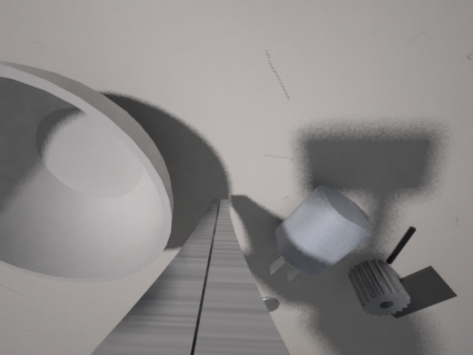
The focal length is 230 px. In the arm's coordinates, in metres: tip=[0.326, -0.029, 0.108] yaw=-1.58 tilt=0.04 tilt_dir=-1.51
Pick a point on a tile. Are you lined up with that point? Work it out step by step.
Tile: at (424, 290)
Spot straight below the gripper: (222, 185)
Gap right in the picture ≈ 0.152 m
Gap up in the picture ≈ -0.098 m
Picture right, in the arm's axes = (cos(yaw), sin(yaw)) = (cos(-1.58), sin(-1.58)) = (-0.009, -1.000)
Picture up, in the arm's axes = (-sin(yaw), cos(yaw)) = (1.000, -0.009)
Move = gap right * picture right + gap up * picture up = 0.152 * (-0.009, -1.000) + (-0.098) * (1.000, -0.009) = (-0.099, -0.151) m
Target = tip + move = (0.326, -0.029) + (-0.099, -0.151) = (0.227, -0.180) m
Length of the move = sqrt((-0.099)^2 + (-0.151)^2) = 0.181 m
Lined up (within 0.02 m)? 0.181 >= 0.02, so no
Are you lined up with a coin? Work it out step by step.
Coin: at (271, 304)
Spot straight below the gripper: (222, 185)
Gap right in the picture ≈ 0.036 m
Gap up in the picture ≈ -0.117 m
Picture right, in the arm's axes = (cos(yaw), sin(yaw)) = (cos(-1.58), sin(-1.58)) = (-0.009, -1.000)
Picture up, in the arm's axes = (-sin(yaw), cos(yaw)) = (1.000, -0.009)
Move = gap right * picture right + gap up * picture up = 0.036 * (-0.009, -1.000) + (-0.117) * (1.000, -0.009) = (-0.117, -0.035) m
Target = tip + move = (0.326, -0.029) + (-0.117, -0.035) = (0.209, -0.064) m
Length of the move = sqrt((-0.117)^2 + (-0.035)^2) = 0.122 m
Lined up (within 0.02 m)? 0.122 >= 0.02, so no
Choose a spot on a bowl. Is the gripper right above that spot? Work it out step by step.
Bowl: at (76, 181)
Spot straight below the gripper: (222, 185)
Gap right in the picture ≈ -0.076 m
Gap up in the picture ≈ 0.006 m
Picture right, in the arm's axes = (cos(yaw), sin(yaw)) = (cos(-1.58), sin(-1.58)) = (-0.009, -1.000)
Picture up, in the arm's axes = (-sin(yaw), cos(yaw)) = (1.000, -0.009)
Move = gap right * picture right + gap up * picture up = -0.076 * (-0.009, -1.000) + 0.006 * (1.000, -0.009) = (0.007, 0.076) m
Target = tip + move = (0.326, -0.029) + (0.007, 0.076) = (0.333, 0.047) m
Length of the move = sqrt(0.007^2 + 0.076^2) = 0.076 m
Lined up (within 0.02 m)? 0.076 >= 0.02, so no
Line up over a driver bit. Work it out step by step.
Driver bit: at (401, 244)
Spot straight below the gripper: (222, 185)
Gap right in the picture ≈ 0.114 m
Gap up in the picture ≈ -0.045 m
Picture right, in the arm's axes = (cos(yaw), sin(yaw)) = (cos(-1.58), sin(-1.58)) = (-0.009, -1.000)
Picture up, in the arm's axes = (-sin(yaw), cos(yaw)) = (1.000, -0.009)
Move = gap right * picture right + gap up * picture up = 0.114 * (-0.009, -1.000) + (-0.045) * (1.000, -0.009) = (-0.046, -0.114) m
Target = tip + move = (0.326, -0.029) + (-0.046, -0.114) = (0.280, -0.143) m
Length of the move = sqrt((-0.046)^2 + (-0.114)^2) = 0.123 m
Lined up to begin with (within 0.02 m)? 0.123 >= 0.02, so no
